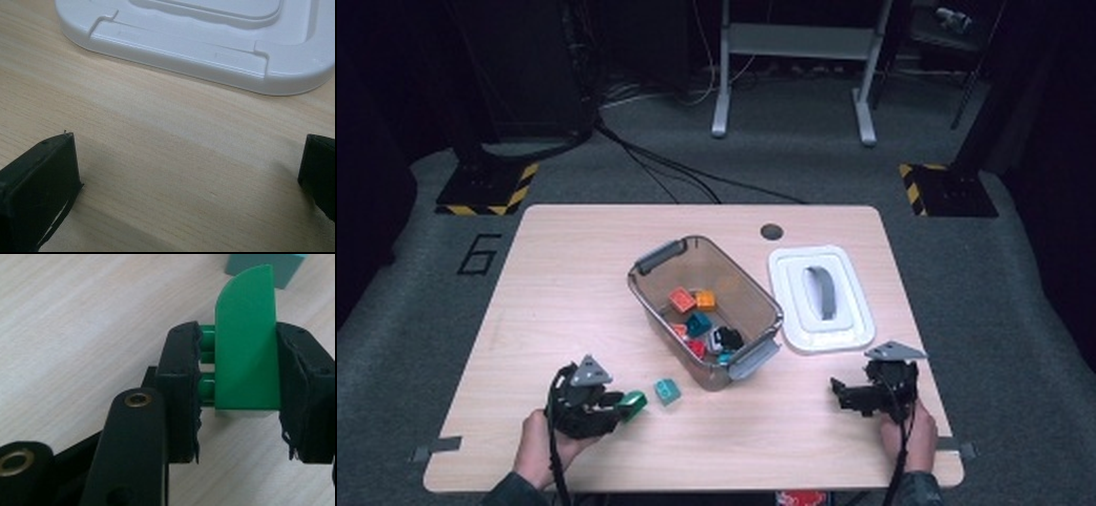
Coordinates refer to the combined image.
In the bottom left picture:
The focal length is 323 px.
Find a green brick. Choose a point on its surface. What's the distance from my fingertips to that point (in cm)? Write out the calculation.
Where the fingertips would meet: pixel (236, 355), depth ~ 11.4 cm
Green brick: pixel (248, 346), depth ~ 9.7 cm
Forward = object depth - fingertip depth = 9.7 - 11.4 = -1.7 cm
Right of the fingertips ~ 0.2 cm
Down from the fingertips ~ -0.4 cm
Distance = sqrt(forward**2 + right**2 + down**2) = sqrt((-1.7)**2 + 0.2**2 + (-0.4)**2) = 1.8 cm
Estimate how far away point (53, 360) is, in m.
0.14
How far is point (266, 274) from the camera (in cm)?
10.8
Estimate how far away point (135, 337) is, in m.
0.15
